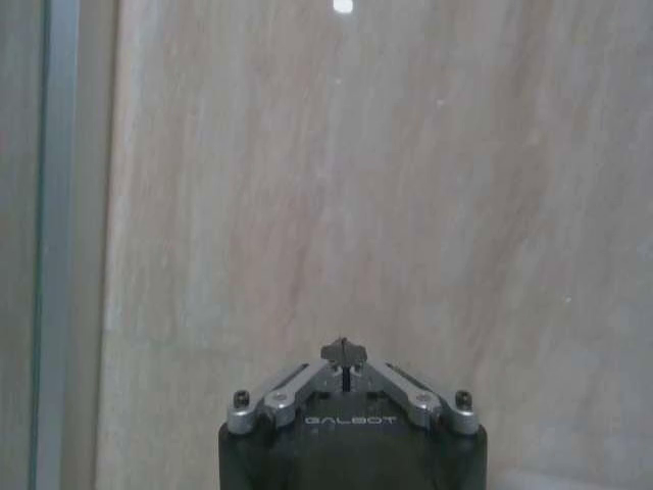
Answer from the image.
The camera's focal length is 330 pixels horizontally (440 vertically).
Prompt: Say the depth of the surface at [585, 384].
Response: 297 millimetres

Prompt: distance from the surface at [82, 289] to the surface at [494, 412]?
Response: 368 millimetres

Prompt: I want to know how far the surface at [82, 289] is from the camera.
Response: 271 millimetres

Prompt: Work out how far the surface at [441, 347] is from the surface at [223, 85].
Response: 256 millimetres

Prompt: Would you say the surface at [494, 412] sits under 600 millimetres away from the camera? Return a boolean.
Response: true

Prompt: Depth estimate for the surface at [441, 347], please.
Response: 299 millimetres

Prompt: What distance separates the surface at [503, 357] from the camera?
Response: 297 millimetres

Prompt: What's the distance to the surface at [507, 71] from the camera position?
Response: 277 millimetres

